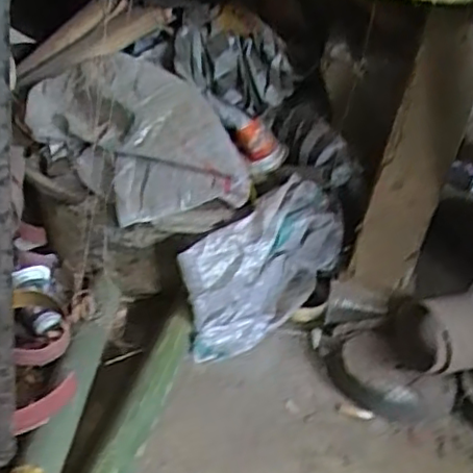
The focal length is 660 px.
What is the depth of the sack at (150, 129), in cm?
92.7
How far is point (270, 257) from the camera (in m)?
0.93
